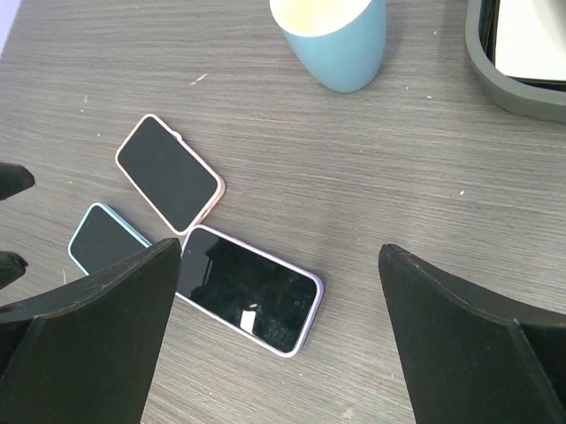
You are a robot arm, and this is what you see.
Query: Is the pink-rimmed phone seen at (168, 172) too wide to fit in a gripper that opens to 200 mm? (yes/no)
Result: No.
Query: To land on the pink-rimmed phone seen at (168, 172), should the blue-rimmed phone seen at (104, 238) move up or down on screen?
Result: Up.
